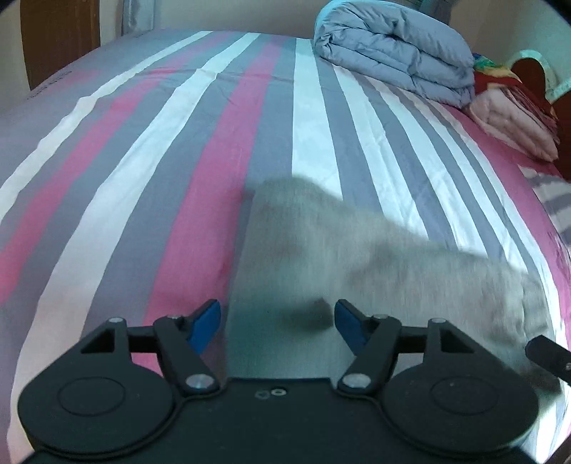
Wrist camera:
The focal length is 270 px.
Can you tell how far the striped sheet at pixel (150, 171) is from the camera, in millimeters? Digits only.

258

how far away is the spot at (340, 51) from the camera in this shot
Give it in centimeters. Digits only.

60.1

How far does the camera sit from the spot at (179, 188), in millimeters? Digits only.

248

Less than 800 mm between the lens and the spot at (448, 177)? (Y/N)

Y

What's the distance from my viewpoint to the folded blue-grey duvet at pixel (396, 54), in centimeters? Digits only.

58.3

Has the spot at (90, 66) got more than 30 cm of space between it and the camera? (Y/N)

Y

